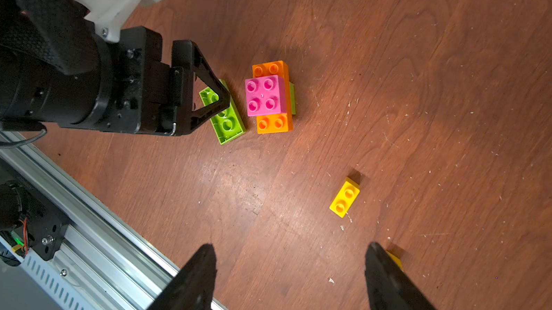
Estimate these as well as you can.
To face the pink block at x=270, y=98 head-on, the hand should translate 2 centimeters left and 2 centimeters up.
The approach depth from the fingertips to the pink block at x=270, y=98 is about 13 centimeters.
